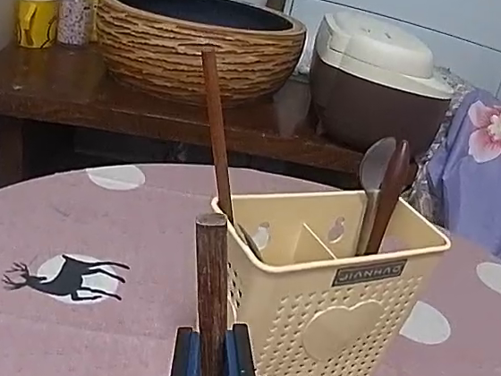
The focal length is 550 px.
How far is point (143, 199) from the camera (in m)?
0.608
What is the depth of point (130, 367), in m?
0.392
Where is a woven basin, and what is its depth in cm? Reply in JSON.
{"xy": [154, 36], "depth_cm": 82.5}
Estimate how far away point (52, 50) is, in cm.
106.6
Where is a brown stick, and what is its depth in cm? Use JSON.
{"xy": [208, 245], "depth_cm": 11.0}
